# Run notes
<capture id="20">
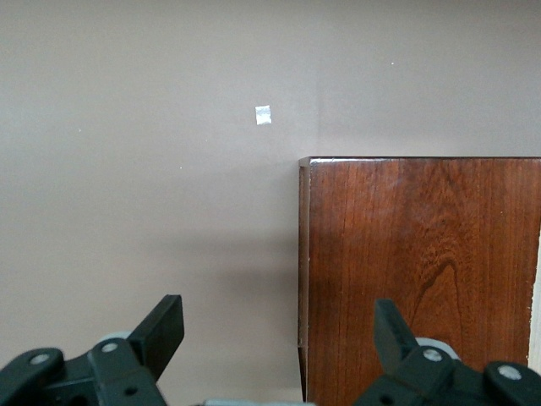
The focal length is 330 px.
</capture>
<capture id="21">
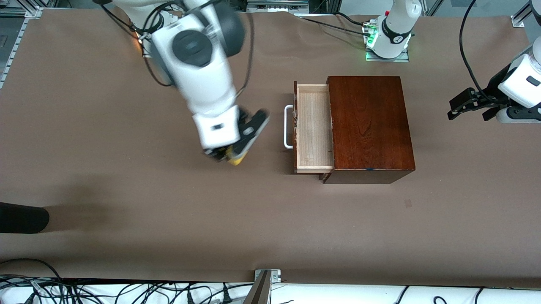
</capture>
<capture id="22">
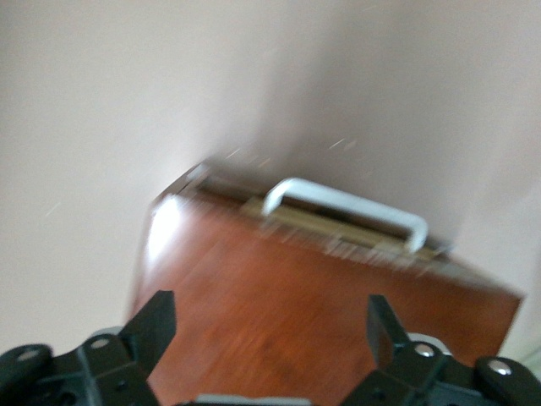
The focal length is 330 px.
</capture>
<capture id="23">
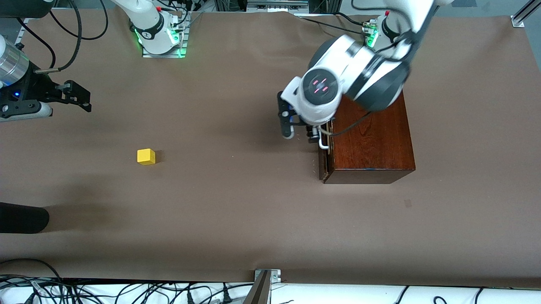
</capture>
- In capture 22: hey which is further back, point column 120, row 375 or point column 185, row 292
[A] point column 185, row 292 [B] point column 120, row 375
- [A] point column 185, row 292
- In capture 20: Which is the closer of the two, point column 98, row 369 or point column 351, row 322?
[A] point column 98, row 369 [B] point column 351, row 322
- [A] point column 98, row 369
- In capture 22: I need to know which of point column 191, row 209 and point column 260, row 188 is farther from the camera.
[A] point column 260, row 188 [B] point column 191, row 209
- [A] point column 260, row 188
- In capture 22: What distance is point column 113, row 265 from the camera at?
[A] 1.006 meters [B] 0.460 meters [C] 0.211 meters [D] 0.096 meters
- [B] 0.460 meters
